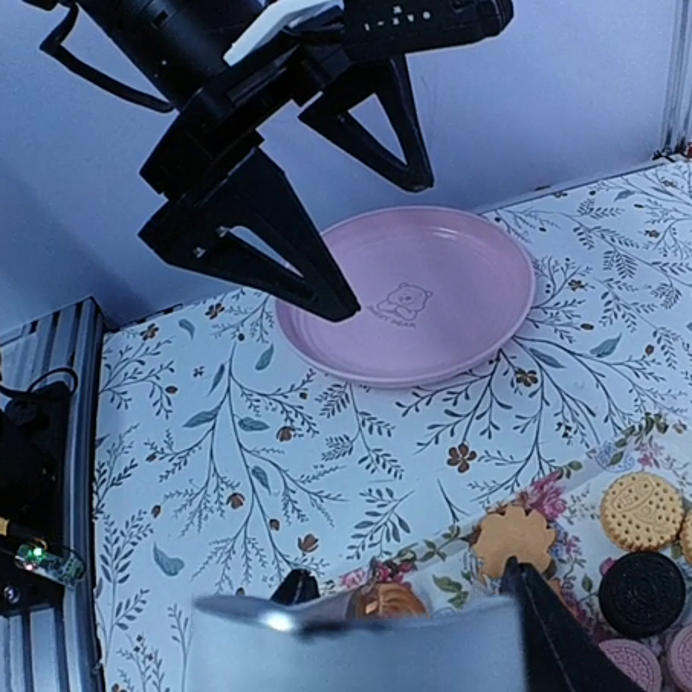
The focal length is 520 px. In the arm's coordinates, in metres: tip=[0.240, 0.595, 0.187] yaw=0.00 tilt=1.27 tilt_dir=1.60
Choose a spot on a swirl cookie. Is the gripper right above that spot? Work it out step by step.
Swirl cookie: at (640, 504)
Spot straight below the gripper: (450, 688)
Error right in the image ≈ 0.111 m
Error up in the image ≈ 0.084 m
Image right, in the arm's axes = (cos(yaw), sin(yaw)) = (cos(0.00), sin(0.00)) = (1.000, 0.000)
Image up, in the arm's axes = (-sin(yaw), cos(yaw)) = (0.000, 1.000)
Move = error right × image right + error up × image up = 0.111 × (1.000, 0.000) + 0.084 × (0.000, 1.000) = (0.111, 0.084) m
New position = tip + move = (0.240, 0.595) + (0.111, 0.084) = (0.351, 0.679) m
Length of the move = √(0.111² + 0.084²) = 0.139 m
Lined up (within 0.02 m)? 0.139 ≥ 0.02, so no
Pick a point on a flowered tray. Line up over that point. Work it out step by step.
Flowered tray: at (440, 569)
Spot straight below the gripper: (450, 688)
Error right in the image ≈ -0.001 m
Error up in the image ≈ 0.066 m
Image right, in the arm's axes = (cos(yaw), sin(yaw)) = (cos(0.00), sin(0.00)) = (1.000, 0.000)
Image up, in the arm's axes = (-sin(yaw), cos(yaw)) = (0.000, 1.000)
Move = error right × image right + error up × image up = -0.001 × (1.000, 0.000) + 0.066 × (0.000, 1.000) = (-0.001, 0.066) m
New position = tip + move = (0.240, 0.595) + (-0.001, 0.066) = (0.239, 0.661) m
Length of the move = √((-0.001)² + 0.066²) = 0.066 m
Lined up already (within 0.02 m)? 0.066 ≥ 0.02, so no
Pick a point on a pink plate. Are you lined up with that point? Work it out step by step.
Pink plate: at (440, 280)
Spot straight below the gripper: (450, 688)
Error right in the image ≈ 0.014 m
Error up in the image ≈ 0.296 m
Image right, in the arm's axes = (cos(yaw), sin(yaw)) = (cos(0.00), sin(0.00)) = (1.000, 0.000)
Image up, in the arm's axes = (-sin(yaw), cos(yaw)) = (0.000, 1.000)
Move = error right × image right + error up × image up = 0.014 × (1.000, 0.000) + 0.296 × (0.000, 1.000) = (0.014, 0.296) m
New position = tip + move = (0.240, 0.595) + (0.014, 0.296) = (0.254, 0.891) m
Length of the move = √(0.014² + 0.296²) = 0.296 m
Lined up (within 0.02 m)? 0.296 ≥ 0.02, so no
